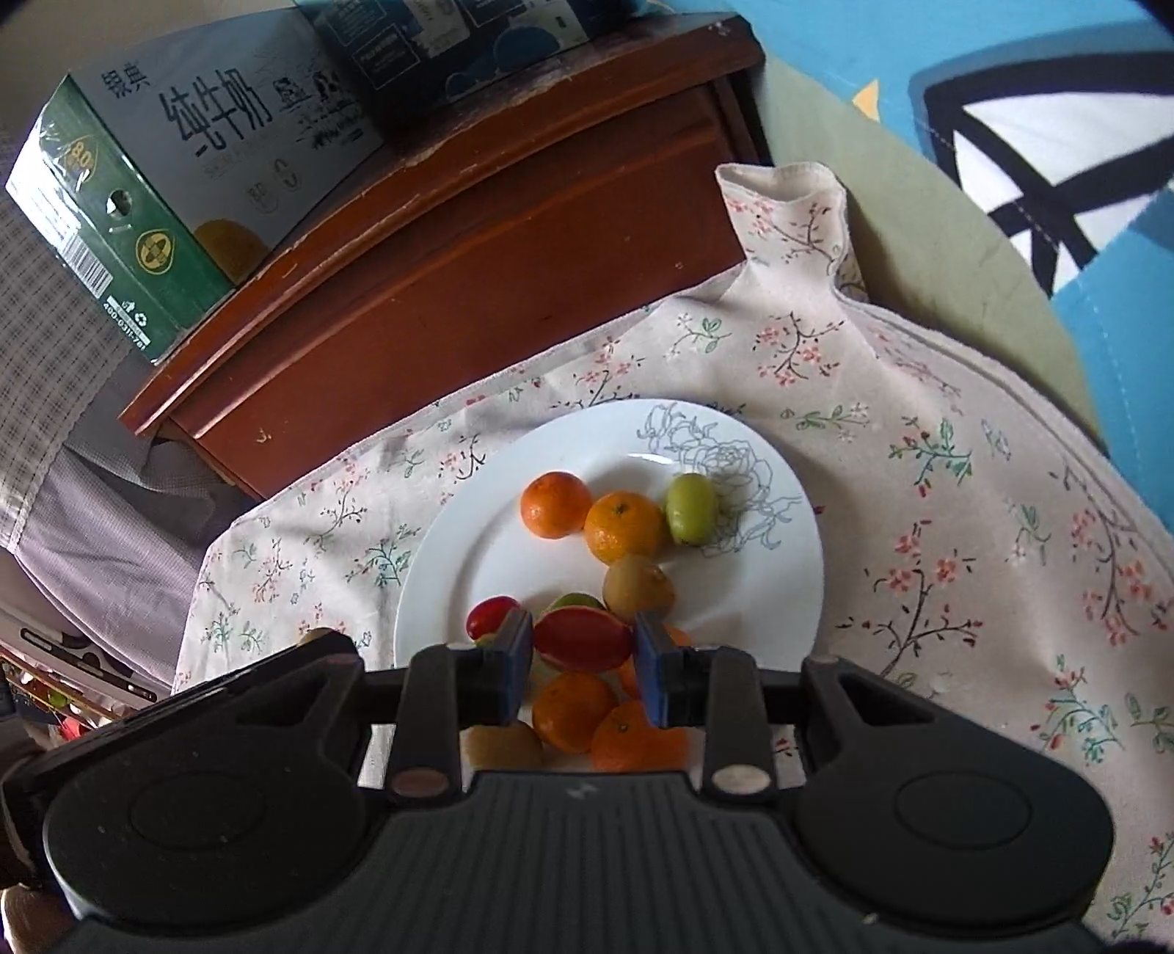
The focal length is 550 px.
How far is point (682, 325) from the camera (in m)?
0.305
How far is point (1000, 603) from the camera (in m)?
0.156
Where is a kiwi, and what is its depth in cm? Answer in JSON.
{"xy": [637, 585], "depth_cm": 20.5}
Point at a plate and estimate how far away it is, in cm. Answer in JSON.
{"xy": [469, 558], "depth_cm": 28.1}
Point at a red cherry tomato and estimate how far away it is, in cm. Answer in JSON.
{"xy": [582, 640], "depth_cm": 13.2}
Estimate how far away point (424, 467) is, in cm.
33.7
